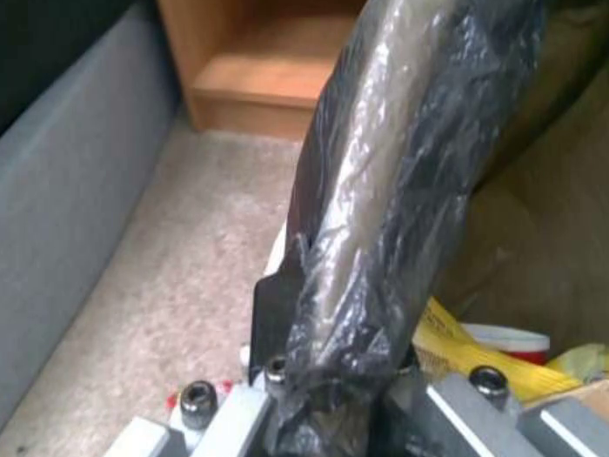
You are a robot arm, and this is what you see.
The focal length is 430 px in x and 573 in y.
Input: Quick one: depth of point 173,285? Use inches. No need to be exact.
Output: roughly 24 in
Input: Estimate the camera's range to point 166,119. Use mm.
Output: roughly 747 mm
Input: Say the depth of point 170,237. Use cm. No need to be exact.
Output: roughly 65 cm
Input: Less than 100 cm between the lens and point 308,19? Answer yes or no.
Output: yes
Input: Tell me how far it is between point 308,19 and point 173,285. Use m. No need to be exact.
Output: roughly 0.46 m
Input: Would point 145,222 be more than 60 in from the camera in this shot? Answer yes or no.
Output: no
